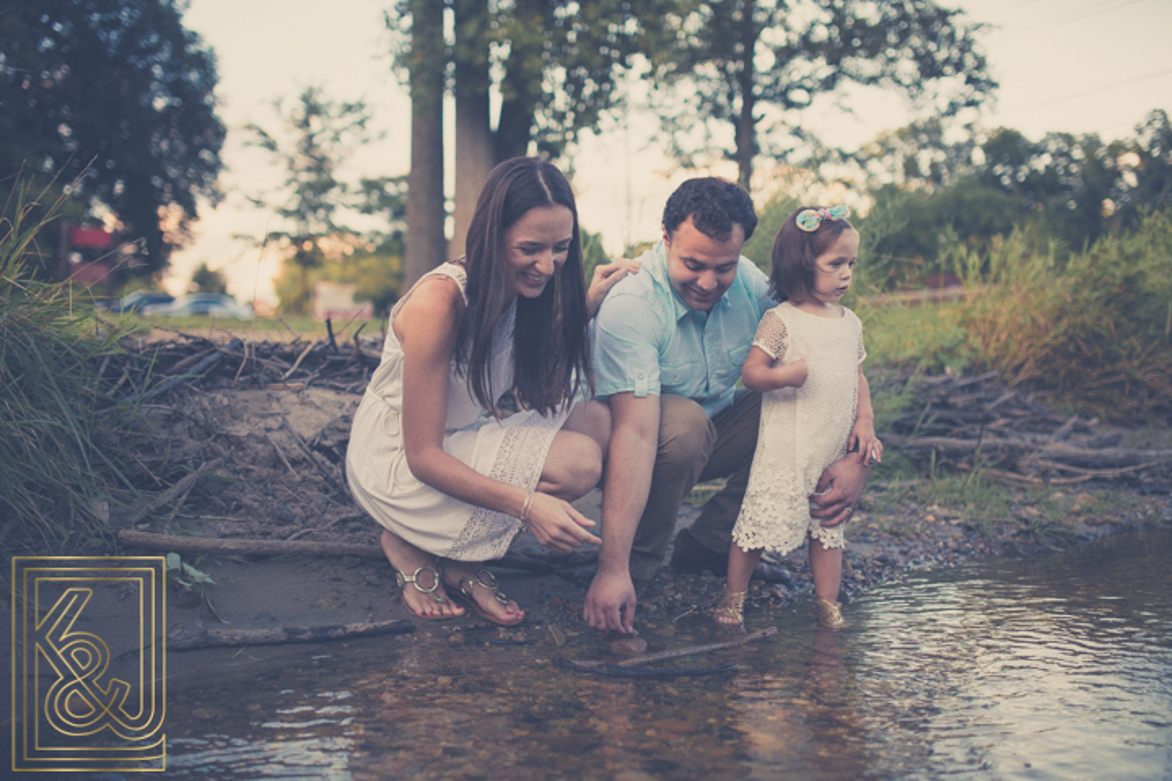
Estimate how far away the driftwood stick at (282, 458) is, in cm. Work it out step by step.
Edge pixels: (267, 433), (298, 479)
Physical size ~ 22.1 cm
Apparent size = sqrt((298 - 267)**2 + (479 - 433)**2) = 55 px
Focal length ~ 810 px
Depth = focal length * physical size / apparent size = 810 * 22.1 / 55 = 325.5 cm
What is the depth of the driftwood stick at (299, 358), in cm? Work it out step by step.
Edge pixels: (316, 339), (283, 380)
Physical size ~ 24.8 cm
Apparent size = sqrt((316 - 283)**2 + (380 - 339)**2) = 53 px
Depth = focal length * physical size / apparent size = 810 * 24.8 / 53 = 379.0 cm
